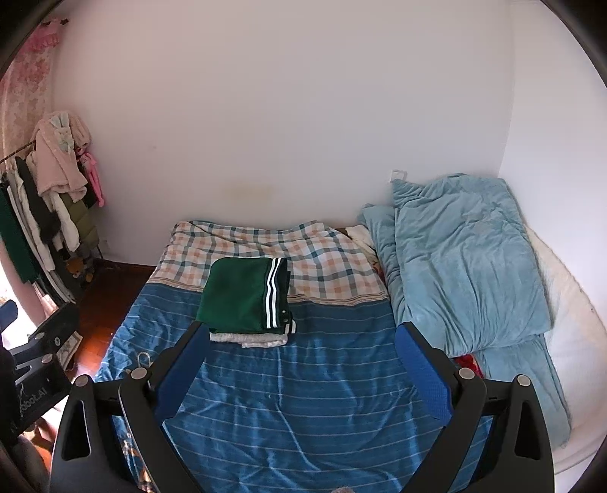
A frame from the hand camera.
Looking through the camera, the light blue quilt seen at (462, 261) is about 103 cm away.
Taking depth into account, the light blue quilt seen at (462, 261) and the point at (444, 108) are 96 cm apart.
The estimated depth of the point at (233, 272) from the camera is 106 cm.
In camera coordinates, the point at (343, 120) has a depth of 116 cm.
